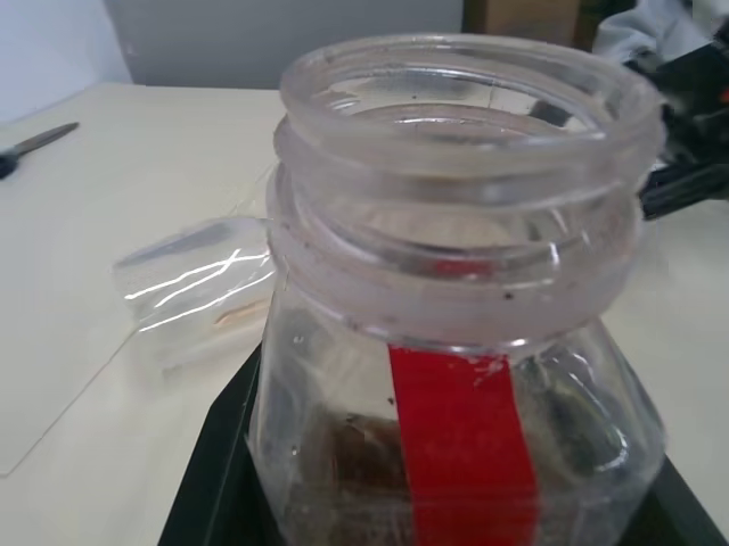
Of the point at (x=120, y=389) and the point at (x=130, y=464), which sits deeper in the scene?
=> point at (x=120, y=389)
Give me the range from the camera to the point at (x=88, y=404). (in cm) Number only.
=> 22.7
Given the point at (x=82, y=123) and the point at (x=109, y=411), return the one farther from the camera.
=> point at (x=82, y=123)
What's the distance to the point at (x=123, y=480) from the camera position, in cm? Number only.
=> 19.5
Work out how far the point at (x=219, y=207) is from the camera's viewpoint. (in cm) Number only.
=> 37.3
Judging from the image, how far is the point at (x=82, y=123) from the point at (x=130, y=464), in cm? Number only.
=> 52.6
